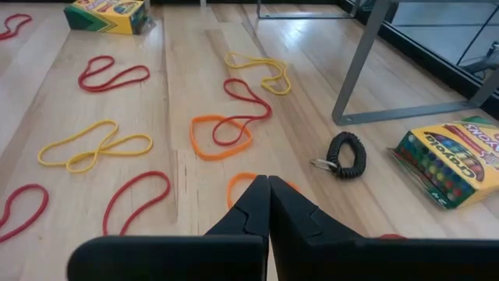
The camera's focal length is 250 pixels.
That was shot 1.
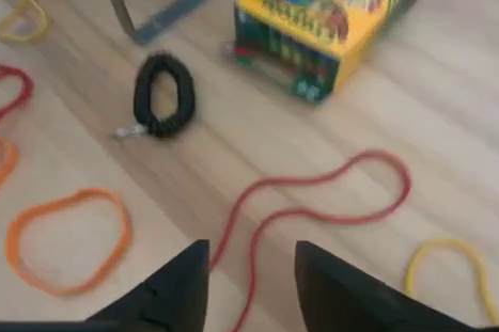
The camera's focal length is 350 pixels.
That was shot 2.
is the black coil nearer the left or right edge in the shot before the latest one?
right
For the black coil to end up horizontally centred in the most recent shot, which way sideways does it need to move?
right
